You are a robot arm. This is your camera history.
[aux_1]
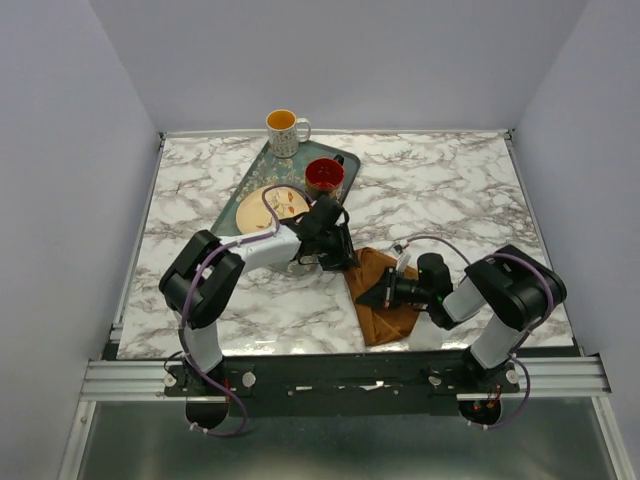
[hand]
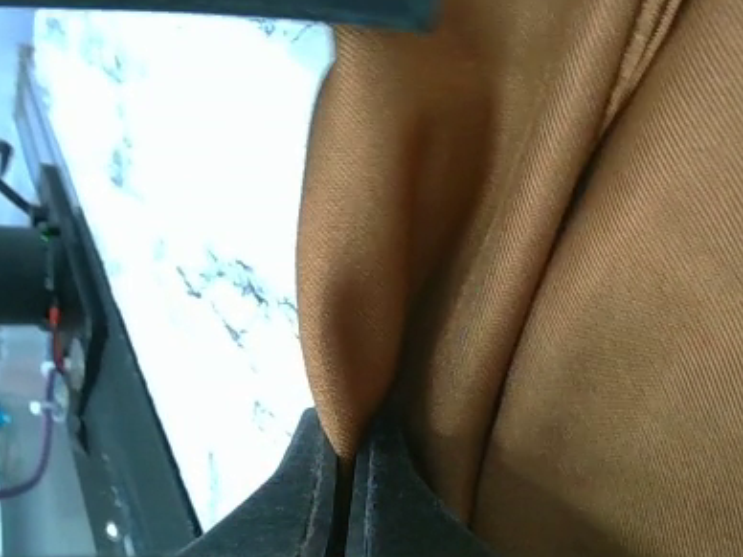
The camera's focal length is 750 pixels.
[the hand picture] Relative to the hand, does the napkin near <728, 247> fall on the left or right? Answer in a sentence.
Measured against the claw, the napkin near <728, 247> lies right.

